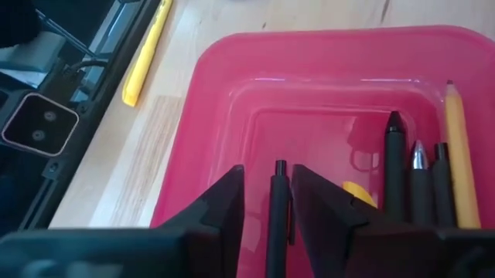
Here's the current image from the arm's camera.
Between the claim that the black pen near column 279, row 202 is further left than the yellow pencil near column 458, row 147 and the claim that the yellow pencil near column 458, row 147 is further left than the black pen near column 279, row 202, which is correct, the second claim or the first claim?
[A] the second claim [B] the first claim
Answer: [B]
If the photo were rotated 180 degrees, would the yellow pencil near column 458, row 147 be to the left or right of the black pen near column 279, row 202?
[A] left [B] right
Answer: [A]
